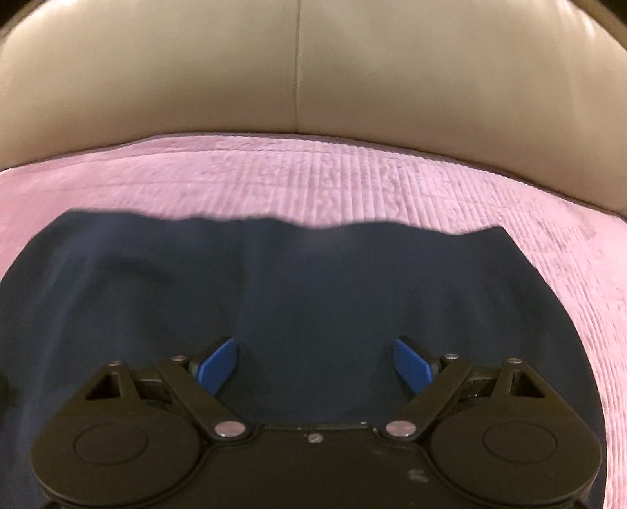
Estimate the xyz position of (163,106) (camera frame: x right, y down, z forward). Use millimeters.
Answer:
(-201, -215, 286)

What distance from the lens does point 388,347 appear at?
0.144m

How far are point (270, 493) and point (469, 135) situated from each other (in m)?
0.367

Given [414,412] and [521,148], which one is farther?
[521,148]

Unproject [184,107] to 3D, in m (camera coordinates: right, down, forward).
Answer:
(-0.169, -0.208, 0.291)

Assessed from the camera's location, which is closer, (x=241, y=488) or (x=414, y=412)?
(x=241, y=488)

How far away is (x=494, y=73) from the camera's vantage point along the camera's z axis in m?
0.223

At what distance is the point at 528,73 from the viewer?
0.211m

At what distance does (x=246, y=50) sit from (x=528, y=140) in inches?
13.98

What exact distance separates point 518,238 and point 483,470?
0.864ft

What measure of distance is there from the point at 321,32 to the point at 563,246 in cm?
34.2

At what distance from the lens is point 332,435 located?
2.20 inches

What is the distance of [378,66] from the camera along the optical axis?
0.243m

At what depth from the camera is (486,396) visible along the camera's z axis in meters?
0.079

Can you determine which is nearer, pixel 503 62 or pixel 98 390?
pixel 98 390

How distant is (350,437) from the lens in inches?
2.15

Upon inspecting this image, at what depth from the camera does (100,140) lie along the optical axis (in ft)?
1.027
